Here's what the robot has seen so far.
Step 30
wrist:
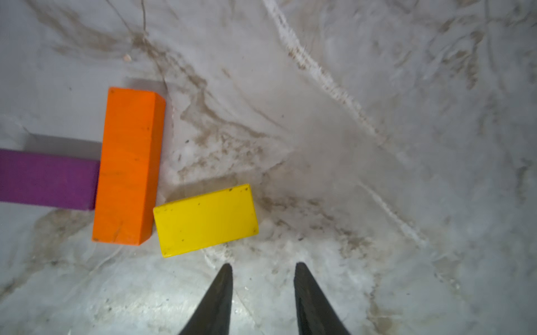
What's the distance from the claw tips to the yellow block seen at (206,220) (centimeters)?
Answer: About 4.7 cm from the yellow block seen at (206,220).
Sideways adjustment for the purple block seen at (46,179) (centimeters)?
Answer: 12.9 cm left, roughly.
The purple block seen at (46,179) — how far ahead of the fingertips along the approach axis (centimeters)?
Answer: 3.2 cm forward.
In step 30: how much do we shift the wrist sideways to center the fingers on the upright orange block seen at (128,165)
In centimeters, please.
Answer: Close to 8.4 cm left.
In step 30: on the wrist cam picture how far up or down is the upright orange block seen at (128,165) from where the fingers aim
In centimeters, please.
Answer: 3.7 cm up in the tool frame.
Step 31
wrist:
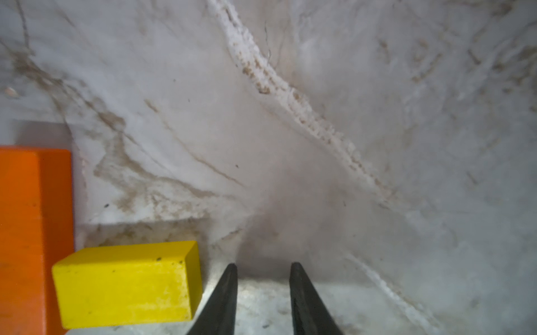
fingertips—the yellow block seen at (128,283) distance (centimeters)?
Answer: approx 6.2 cm
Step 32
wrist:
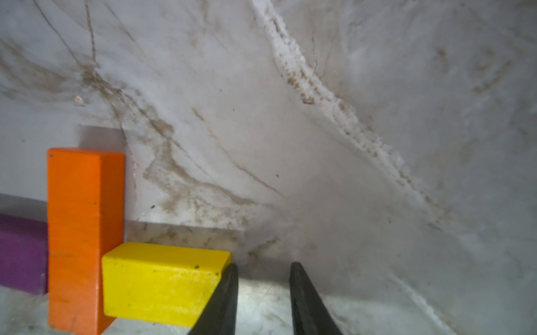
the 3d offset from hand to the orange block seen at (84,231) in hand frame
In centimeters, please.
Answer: 8.8 cm left, 2.1 cm up and 0.5 cm forward.
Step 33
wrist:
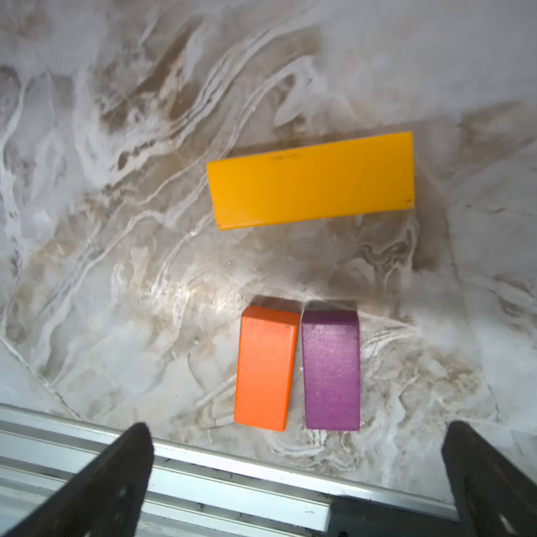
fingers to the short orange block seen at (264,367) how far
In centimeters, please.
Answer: The fingertips are 6.5 cm from the short orange block seen at (264,367).
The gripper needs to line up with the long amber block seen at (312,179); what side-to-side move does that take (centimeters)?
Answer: Approximately 0.4 cm right.
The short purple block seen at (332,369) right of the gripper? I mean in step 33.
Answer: yes
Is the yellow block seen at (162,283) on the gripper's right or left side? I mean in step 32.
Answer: Confirmed: left.
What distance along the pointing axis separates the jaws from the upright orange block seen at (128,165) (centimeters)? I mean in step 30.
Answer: 3.9 cm forward.
